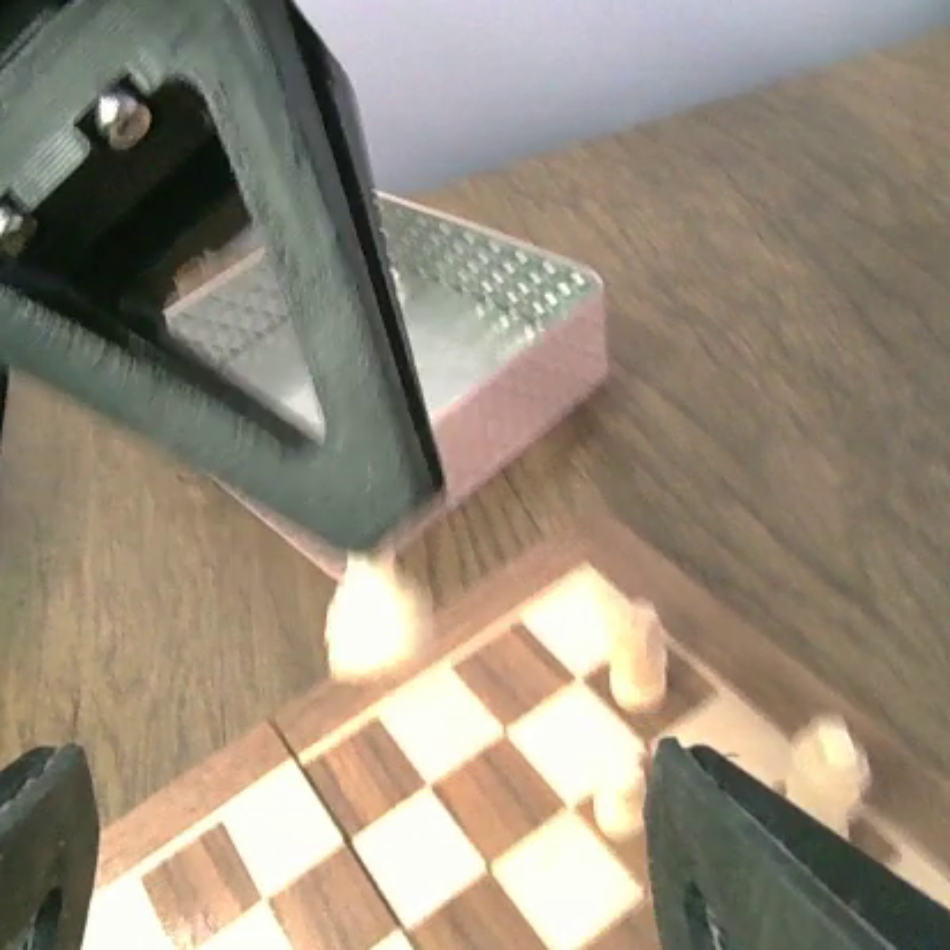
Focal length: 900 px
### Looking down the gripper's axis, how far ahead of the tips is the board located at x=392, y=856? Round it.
For the fingertips to be even with the board located at x=392, y=856, the arm must advance 12 cm.

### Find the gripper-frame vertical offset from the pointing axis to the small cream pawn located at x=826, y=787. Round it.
The up/down offset of the small cream pawn located at x=826, y=787 from the tool axis, in gripper coordinates, is 8 cm down.

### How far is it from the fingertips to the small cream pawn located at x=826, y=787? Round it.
Measured at the fingertips, my distance to the small cream pawn located at x=826, y=787 is 16 cm.

